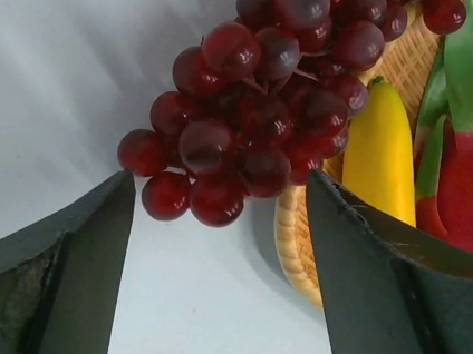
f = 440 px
Q: To get the red fruit seen at (144, 154) over to the yellow banana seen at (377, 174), would it have to go right or left in the image?
A: right
Q: Based on the image, is the red fruit seen at (144, 154) less than 1 cm across? (yes/no)
A: no
